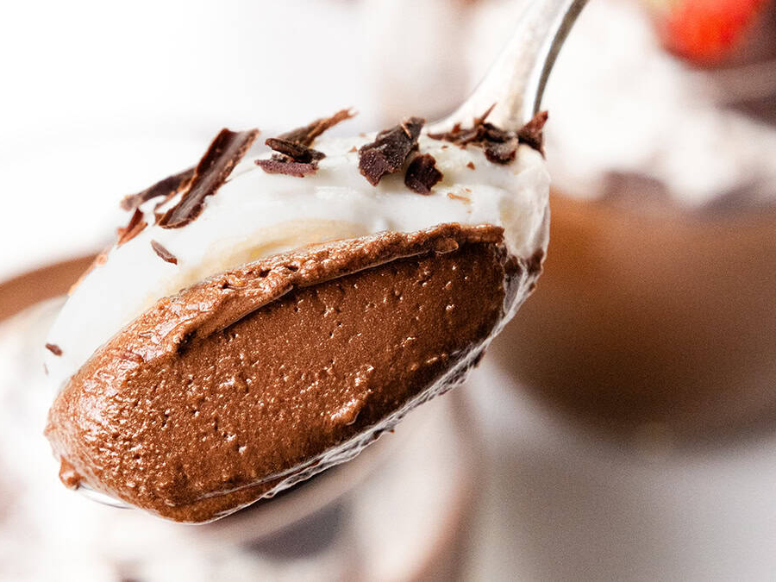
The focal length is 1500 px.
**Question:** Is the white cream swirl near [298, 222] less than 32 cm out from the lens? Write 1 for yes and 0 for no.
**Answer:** 1

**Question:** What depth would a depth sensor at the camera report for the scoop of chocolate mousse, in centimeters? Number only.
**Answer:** 14.0

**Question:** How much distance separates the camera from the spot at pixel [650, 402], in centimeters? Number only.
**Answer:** 19.9

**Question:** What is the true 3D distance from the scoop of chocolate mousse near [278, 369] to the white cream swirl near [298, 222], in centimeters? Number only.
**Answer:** 1.4

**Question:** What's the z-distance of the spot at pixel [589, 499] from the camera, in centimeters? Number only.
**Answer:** 19.8

